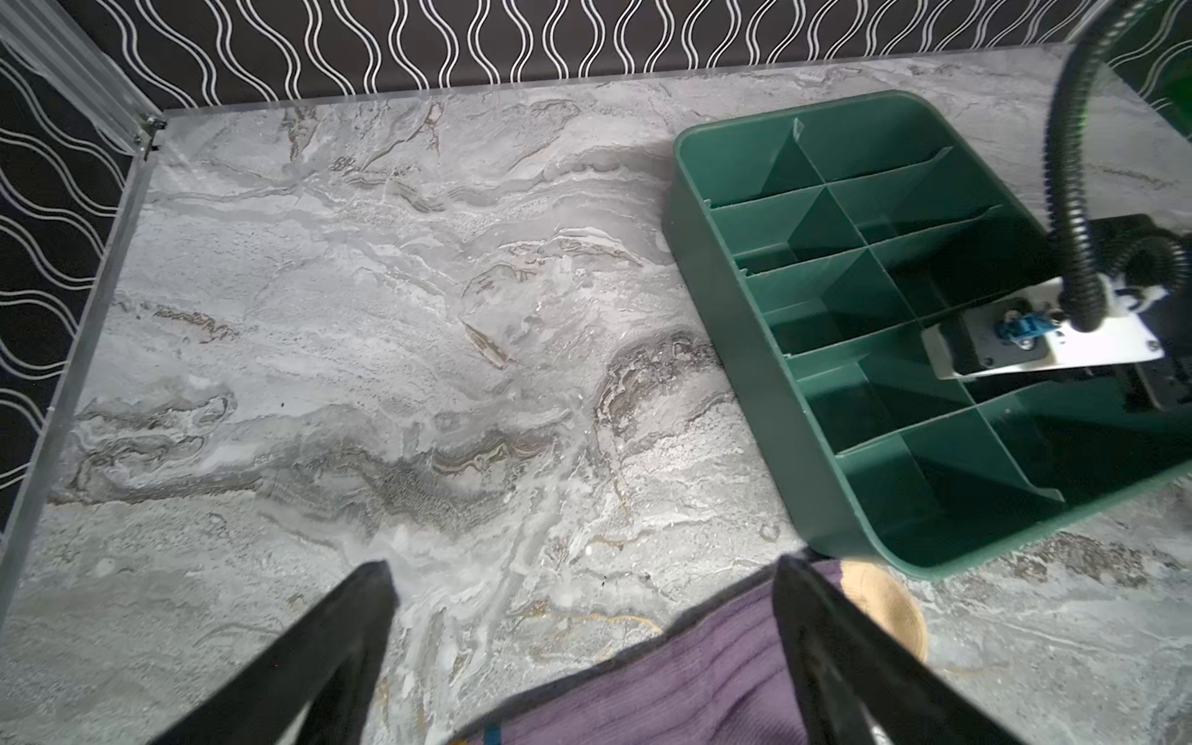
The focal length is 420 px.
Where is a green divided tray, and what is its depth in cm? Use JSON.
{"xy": [842, 226], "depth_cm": 32.1}
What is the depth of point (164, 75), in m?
0.423
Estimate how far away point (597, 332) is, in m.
0.341
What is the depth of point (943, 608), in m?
0.270
